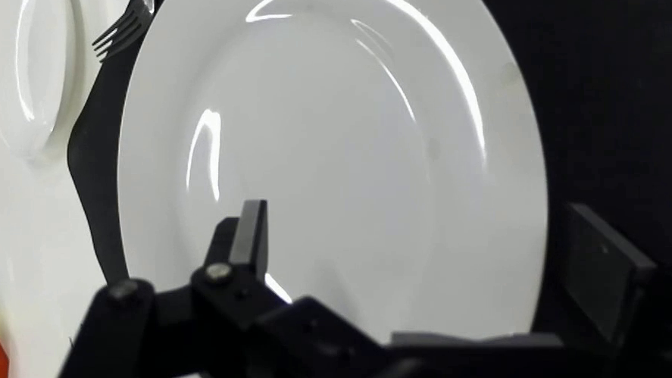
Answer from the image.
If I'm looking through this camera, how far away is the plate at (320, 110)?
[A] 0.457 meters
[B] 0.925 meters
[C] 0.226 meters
[C]
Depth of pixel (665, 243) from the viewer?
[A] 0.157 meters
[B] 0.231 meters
[A]
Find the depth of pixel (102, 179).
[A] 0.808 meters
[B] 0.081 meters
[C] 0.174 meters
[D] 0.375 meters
[D]
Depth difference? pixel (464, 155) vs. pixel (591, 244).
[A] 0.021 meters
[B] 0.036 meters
[B]
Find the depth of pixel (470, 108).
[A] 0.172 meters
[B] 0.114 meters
[A]
